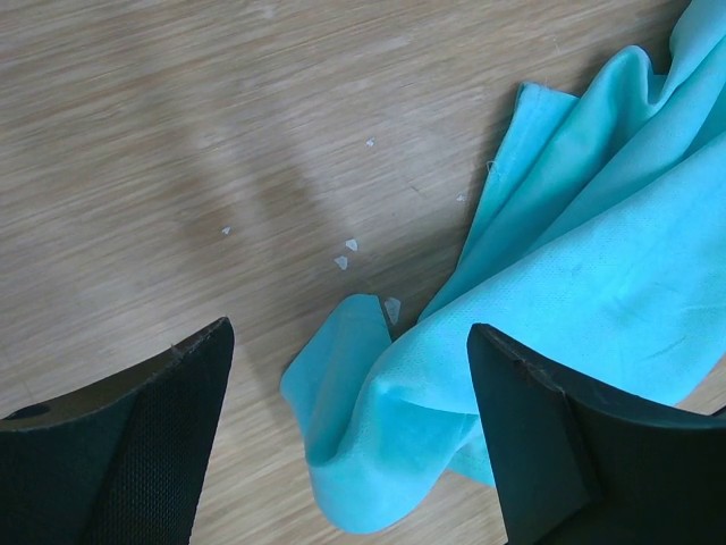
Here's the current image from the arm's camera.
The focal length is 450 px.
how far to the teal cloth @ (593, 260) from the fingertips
125 millimetres.
